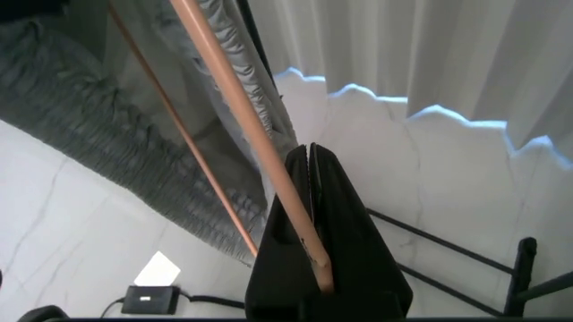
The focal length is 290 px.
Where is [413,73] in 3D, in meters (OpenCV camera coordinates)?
(0.523, -0.356, 1.166)

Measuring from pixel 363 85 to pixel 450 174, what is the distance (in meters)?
0.61

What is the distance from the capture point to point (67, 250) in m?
1.30

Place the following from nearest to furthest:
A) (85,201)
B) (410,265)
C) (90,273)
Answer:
(410,265), (90,273), (85,201)

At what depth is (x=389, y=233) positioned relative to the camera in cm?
105.0

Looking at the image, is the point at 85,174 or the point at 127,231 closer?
the point at 127,231

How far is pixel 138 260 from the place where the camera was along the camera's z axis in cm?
120.7

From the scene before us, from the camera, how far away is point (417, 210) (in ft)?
3.52

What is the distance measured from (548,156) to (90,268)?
1890 millimetres

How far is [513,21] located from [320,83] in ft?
2.83

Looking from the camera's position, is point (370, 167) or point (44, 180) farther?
point (44, 180)

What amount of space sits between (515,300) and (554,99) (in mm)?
644

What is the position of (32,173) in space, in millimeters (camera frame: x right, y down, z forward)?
(-1476, 69, 1668)

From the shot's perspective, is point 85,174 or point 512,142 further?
point 85,174

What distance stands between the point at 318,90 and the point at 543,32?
908mm

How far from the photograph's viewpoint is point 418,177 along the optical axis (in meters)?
1.14

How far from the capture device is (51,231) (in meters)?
1.39

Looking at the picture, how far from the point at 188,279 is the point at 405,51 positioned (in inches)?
49.80

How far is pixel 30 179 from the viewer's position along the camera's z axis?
164.0cm

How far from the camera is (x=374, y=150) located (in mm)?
1257

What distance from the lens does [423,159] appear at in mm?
1176

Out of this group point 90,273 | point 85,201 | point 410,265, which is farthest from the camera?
point 85,201

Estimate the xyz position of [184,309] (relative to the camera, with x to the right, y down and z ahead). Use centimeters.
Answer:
(-36.7, 54.6, 105.6)
